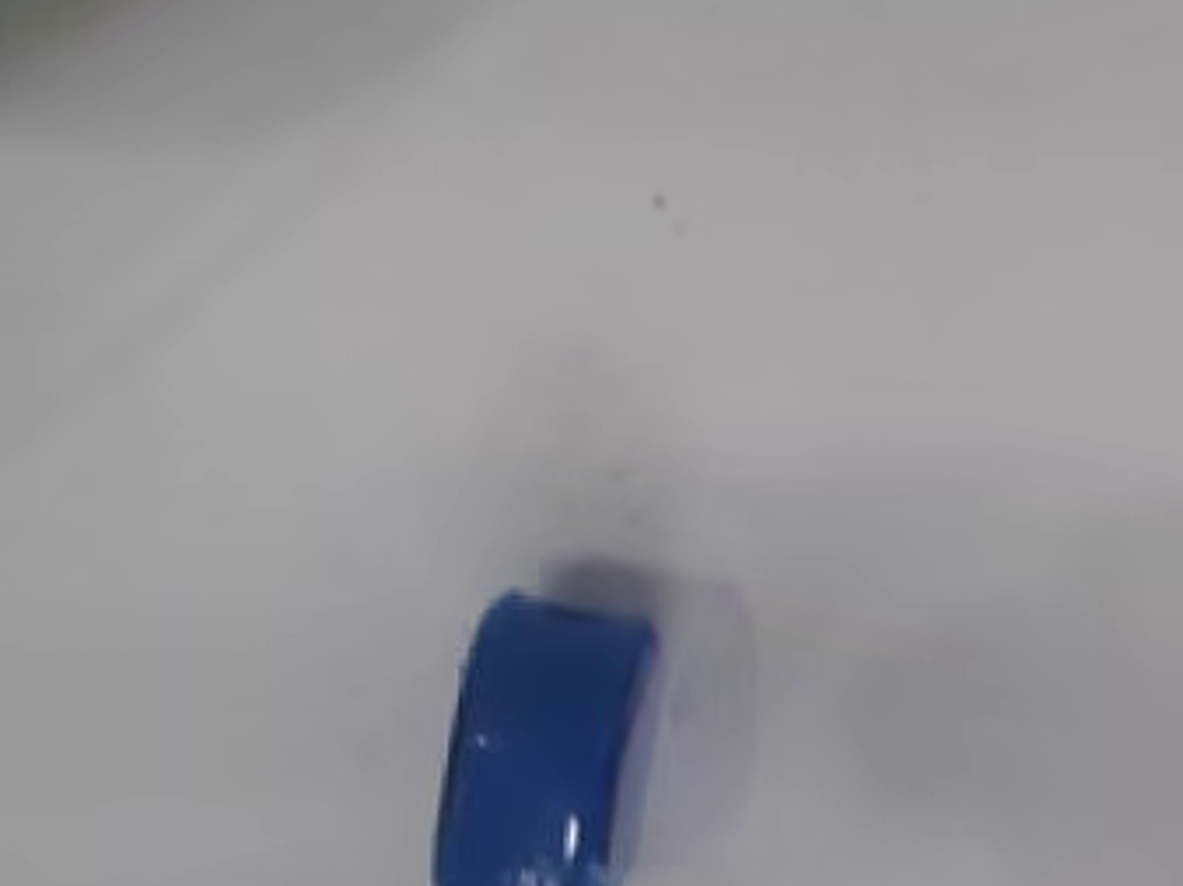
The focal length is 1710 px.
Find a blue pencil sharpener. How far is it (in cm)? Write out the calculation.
Pixel: (547, 726)
Endpoints: (445, 772), (635, 803)
Size in pixels = sqrt((635 - 445)**2 + (803 - 772)**2) = 193 px
Real size ~ 2.1 cm
Depth = focal length * real size / size in pixels = 1710 * 2.1 / 193 = 18.6 cm
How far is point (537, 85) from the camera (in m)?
0.200
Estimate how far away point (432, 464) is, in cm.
21.0
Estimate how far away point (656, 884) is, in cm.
22.1
